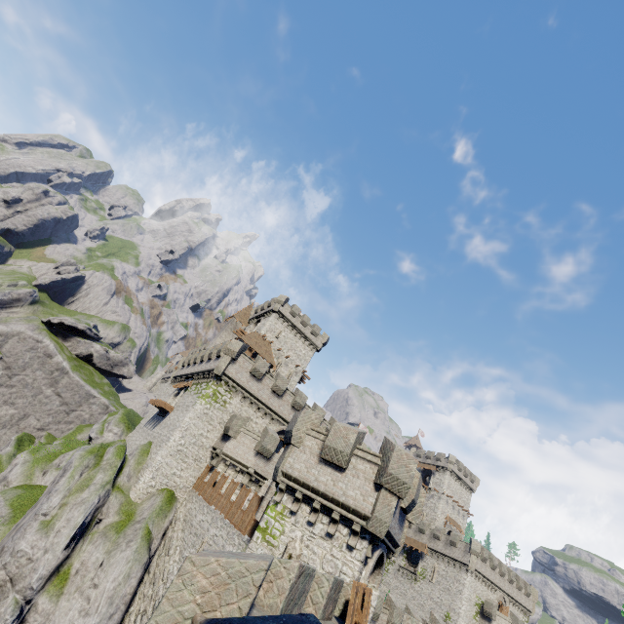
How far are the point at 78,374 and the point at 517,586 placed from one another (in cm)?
8377

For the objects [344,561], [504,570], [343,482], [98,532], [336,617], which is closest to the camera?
[336,617]

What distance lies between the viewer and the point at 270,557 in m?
5.69

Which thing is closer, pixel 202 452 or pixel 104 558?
pixel 104 558

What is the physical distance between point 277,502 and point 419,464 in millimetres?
67248

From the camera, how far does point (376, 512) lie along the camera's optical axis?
43.3 feet

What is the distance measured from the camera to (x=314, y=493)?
14.6 metres

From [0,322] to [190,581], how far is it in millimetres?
72343

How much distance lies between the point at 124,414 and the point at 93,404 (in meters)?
11.4

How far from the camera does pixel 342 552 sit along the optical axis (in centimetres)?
1309

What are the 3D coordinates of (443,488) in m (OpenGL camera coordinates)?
(27.22, -36.73, -64.75)

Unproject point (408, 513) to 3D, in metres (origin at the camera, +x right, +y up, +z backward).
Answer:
(4.83, -10.13, -15.70)

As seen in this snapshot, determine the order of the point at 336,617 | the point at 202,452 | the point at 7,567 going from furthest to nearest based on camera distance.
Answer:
1. the point at 202,452
2. the point at 7,567
3. the point at 336,617

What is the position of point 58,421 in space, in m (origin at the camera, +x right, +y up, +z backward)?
(-40.75, -17.67, -50.25)

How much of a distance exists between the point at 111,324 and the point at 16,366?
25548mm

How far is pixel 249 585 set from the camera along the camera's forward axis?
16.0 feet

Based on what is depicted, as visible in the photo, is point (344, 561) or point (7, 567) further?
point (7, 567)

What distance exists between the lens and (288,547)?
45.0 feet

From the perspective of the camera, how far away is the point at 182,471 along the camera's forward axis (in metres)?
27.2

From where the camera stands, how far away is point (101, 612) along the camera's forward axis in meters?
18.0

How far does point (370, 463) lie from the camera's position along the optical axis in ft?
48.1

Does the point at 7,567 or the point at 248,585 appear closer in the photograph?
the point at 248,585

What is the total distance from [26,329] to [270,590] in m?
68.8
